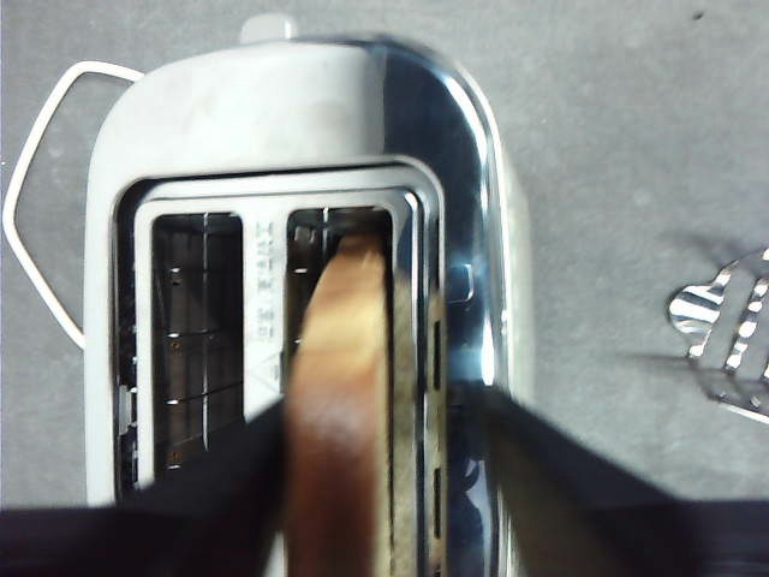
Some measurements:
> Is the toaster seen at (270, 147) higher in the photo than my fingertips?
Yes.
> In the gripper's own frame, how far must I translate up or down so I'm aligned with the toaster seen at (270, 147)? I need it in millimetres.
Up: 52 millimetres.
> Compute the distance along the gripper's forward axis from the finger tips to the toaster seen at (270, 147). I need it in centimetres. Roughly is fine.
8 centimetres.
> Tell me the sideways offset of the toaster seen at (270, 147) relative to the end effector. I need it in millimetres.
Left: 41 millimetres.
